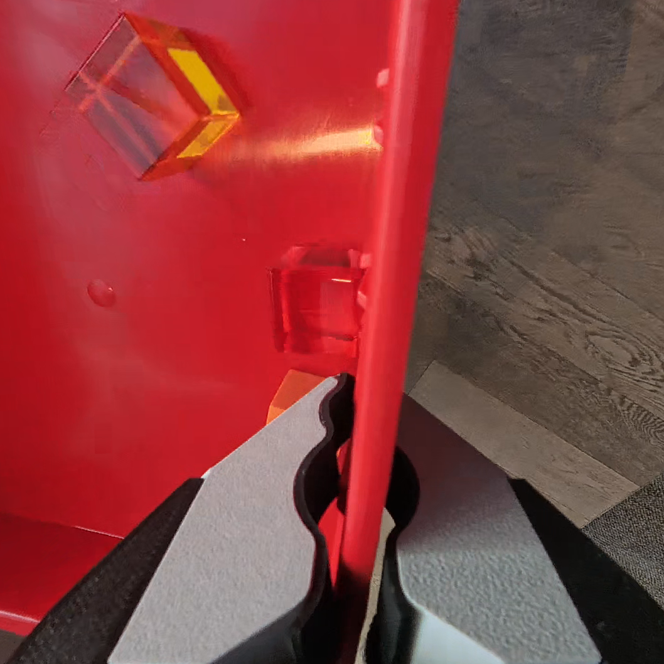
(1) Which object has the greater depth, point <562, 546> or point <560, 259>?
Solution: Point <560, 259>.
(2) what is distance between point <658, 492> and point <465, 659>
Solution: ~1.320 metres.
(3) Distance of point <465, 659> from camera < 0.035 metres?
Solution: Nope.
